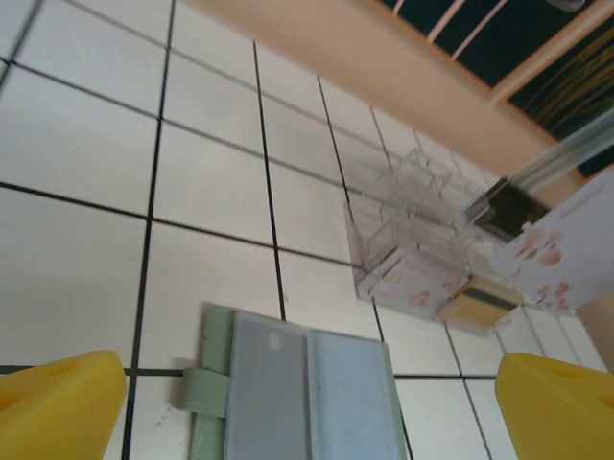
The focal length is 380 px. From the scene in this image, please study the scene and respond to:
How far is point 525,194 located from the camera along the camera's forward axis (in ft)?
1.217

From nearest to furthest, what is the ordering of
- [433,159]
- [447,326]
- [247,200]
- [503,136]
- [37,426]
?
[37,426] < [247,200] < [447,326] < [433,159] < [503,136]

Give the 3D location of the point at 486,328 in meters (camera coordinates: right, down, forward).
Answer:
(0.201, 0.106, 0.418)

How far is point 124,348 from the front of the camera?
0.666ft

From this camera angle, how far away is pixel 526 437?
83 mm

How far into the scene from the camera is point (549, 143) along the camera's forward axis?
74.7 centimetres

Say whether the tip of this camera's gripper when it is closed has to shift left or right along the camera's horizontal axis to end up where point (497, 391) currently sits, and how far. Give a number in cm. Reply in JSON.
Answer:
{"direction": "right", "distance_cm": 4.7}

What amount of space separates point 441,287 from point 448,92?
38.9cm

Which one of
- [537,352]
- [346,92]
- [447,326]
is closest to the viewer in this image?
[447,326]

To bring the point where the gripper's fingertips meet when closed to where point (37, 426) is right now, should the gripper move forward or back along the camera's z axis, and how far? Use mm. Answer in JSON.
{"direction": "back", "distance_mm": 27}

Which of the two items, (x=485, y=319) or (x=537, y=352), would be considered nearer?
(x=485, y=319)

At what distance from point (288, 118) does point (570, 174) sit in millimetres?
652

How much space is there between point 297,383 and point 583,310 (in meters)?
0.634

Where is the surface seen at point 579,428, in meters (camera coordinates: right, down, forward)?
(0.049, 0.035, 0.067)

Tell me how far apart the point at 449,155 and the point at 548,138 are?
0.772 ft

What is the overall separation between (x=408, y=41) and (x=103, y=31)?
38.8 centimetres

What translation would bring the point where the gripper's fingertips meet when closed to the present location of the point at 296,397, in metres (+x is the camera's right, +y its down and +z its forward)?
(-0.007, 0.070, 0.144)

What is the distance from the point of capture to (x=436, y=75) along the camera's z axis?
1.891ft

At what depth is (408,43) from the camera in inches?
20.79

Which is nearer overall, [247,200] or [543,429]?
[543,429]

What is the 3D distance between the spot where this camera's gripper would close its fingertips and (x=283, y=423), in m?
0.152

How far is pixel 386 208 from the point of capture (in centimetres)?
44.1

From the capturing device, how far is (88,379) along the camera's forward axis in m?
0.081

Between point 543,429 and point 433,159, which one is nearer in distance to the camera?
point 543,429

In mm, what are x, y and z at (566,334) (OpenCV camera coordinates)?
(389, 153, 559)

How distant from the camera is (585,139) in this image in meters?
0.728

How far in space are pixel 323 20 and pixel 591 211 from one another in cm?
40.5
